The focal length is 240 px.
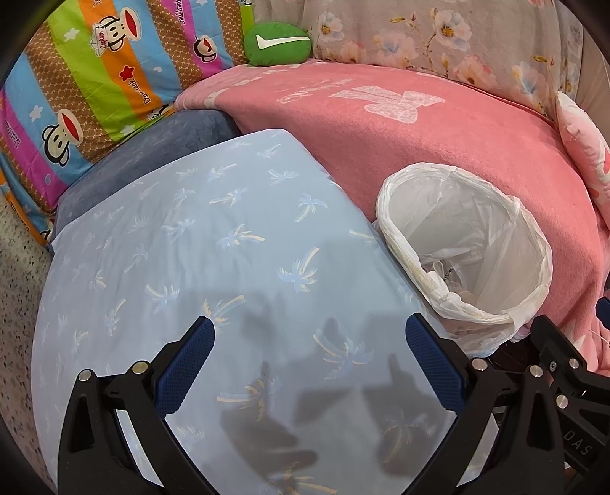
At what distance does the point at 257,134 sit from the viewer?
1.482 feet

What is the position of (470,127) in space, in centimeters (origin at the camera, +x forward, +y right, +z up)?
(34.8, 32.7, 24.9)

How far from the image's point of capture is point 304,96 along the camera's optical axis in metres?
0.459

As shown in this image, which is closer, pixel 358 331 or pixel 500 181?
pixel 358 331

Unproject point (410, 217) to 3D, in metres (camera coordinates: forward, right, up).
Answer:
(0.355, 0.162, 0.050)

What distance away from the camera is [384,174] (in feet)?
1.289

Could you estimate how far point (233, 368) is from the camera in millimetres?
174

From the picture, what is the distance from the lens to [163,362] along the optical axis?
6.8cm

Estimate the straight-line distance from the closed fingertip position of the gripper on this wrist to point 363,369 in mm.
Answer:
84

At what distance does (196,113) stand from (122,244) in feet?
2.108

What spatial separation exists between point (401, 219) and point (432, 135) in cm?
15.9

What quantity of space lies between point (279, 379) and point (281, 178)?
0.268 m

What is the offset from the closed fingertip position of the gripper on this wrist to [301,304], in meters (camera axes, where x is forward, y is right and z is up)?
(0.077, -0.008, -0.016)

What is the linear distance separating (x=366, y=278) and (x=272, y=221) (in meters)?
0.130

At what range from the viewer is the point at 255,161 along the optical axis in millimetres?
372

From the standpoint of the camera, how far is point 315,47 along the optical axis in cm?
86.8

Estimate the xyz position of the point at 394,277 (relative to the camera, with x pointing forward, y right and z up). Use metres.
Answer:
(0.215, 0.081, -0.027)

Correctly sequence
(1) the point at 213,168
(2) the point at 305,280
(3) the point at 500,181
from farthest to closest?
(1) the point at 213,168
(3) the point at 500,181
(2) the point at 305,280

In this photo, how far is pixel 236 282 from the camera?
0.228 meters

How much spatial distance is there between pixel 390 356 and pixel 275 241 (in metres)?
0.167

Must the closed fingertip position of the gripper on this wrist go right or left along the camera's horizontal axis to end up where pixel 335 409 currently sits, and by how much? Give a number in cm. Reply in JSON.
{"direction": "right", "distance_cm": 1.9}

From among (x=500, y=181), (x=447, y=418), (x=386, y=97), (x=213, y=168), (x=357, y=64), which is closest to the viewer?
(x=447, y=418)

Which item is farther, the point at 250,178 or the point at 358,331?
the point at 250,178

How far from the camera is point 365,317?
0.194 m

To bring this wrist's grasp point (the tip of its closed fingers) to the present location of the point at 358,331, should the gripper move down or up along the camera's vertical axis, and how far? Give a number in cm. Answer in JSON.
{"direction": "down", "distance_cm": 3.5}

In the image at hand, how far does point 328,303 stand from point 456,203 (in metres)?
0.280
